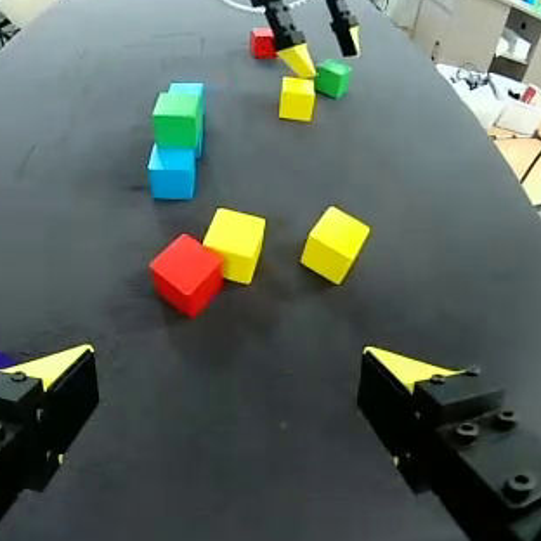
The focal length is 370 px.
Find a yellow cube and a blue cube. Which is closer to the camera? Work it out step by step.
Yellow cube: at (338, 236), depth ≈ 21.2 cm
Blue cube: at (172, 175), depth ≈ 25.0 cm
Compare the depths: 21.2 < 25.0
Answer: yellow cube
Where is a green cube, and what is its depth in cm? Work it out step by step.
Position in the image: (177, 117)
Edges: (153, 120), (200, 120)
Size in the image = 200 − 153 = 47 px
True size ≈ 3.2 cm
Distance from the camera = focal length × true size / size in the image = 370 × 3.2 / 47 = 25.2 cm
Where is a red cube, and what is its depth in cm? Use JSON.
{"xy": [188, 280], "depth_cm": 19.3}
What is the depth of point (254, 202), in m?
0.268
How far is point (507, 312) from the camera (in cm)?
20.5
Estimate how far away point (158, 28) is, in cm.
48.5
